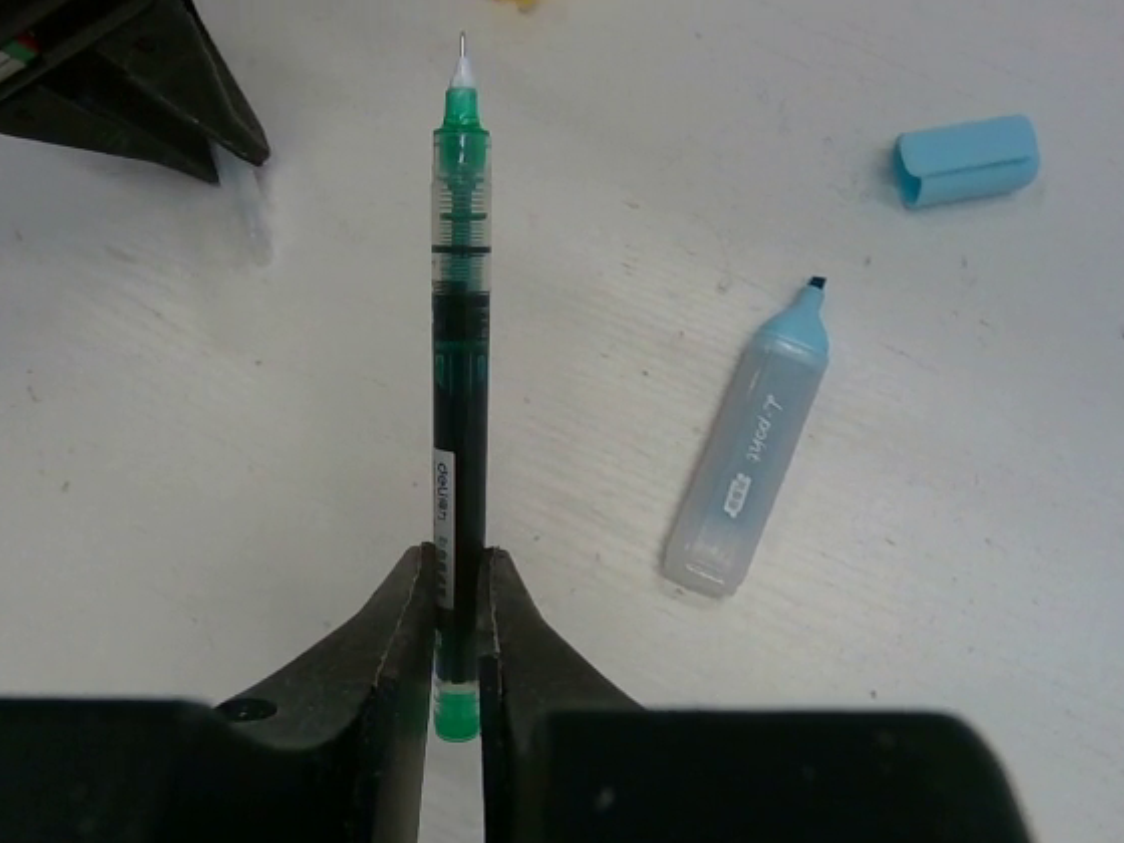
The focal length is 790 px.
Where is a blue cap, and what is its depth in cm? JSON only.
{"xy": [966, 159], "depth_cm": 24.0}
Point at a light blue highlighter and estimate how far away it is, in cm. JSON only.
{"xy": [753, 440], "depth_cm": 22.8}
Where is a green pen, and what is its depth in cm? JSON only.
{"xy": [460, 330], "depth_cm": 12.6}
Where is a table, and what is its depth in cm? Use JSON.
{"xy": [151, 430], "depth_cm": 25.0}
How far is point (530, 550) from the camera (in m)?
0.239
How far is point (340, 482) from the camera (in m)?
0.244
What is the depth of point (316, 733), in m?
0.065
